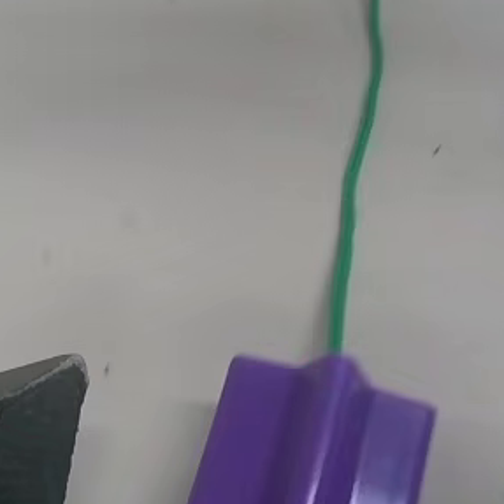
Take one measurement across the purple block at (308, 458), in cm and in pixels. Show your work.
Physical size ≈ 3.0 cm
Endpoints: (211, 430), (418, 490)
Size in pixels = √((418 − 211)² + (490 − 430)²) = 216 px
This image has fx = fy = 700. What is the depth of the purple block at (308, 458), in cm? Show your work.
Distance from the camera = focal length × physical size / size in pixels = 700 × 3.0 / 216 = 9.7 cm
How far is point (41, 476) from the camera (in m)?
0.082
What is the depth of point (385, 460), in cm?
9.6
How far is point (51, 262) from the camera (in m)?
0.133
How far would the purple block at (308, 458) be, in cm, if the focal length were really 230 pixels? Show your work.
Distance from the camera = focal length × physical size / size in pixels = 230 × 3.0 / 216 = 3.2 cm
